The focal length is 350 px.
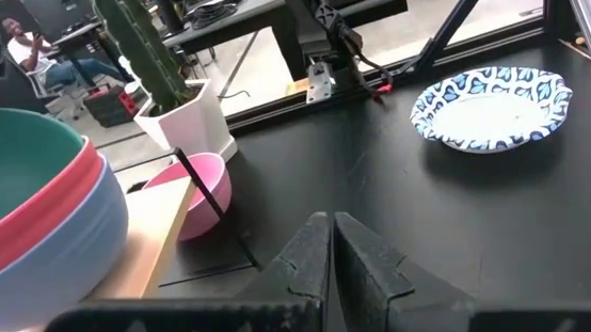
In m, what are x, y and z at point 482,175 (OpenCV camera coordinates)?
(0.225, 0.012, 0.409)

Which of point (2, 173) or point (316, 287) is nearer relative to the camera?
point (316, 287)

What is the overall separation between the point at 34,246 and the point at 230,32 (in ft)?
3.293

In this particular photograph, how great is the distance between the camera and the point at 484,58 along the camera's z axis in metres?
0.611

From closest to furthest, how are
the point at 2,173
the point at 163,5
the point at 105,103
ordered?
the point at 2,173, the point at 163,5, the point at 105,103

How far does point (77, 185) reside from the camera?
0.733 feet

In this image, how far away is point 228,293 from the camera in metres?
0.417

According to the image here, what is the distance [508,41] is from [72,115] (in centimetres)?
543.8

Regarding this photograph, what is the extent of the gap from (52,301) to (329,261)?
0.761 ft

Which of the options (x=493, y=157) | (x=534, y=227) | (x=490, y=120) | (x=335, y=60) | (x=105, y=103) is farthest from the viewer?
(x=105, y=103)

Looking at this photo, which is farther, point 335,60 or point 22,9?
point 22,9

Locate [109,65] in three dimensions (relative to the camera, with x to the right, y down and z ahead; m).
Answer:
(-2.351, -1.268, 4.371)

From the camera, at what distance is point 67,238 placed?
21.4 cm

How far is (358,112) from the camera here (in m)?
0.626

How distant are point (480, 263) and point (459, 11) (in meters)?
0.440

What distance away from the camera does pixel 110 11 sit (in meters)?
0.495

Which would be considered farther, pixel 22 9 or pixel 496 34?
pixel 22 9

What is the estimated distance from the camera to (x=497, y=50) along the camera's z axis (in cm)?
60.7

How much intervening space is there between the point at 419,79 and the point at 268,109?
0.316 m

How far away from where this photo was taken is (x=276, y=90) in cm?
84.7

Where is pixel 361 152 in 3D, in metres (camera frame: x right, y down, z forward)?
(0.102, -0.021, 0.533)

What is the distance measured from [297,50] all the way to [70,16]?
4.463m

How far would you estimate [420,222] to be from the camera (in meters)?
0.392
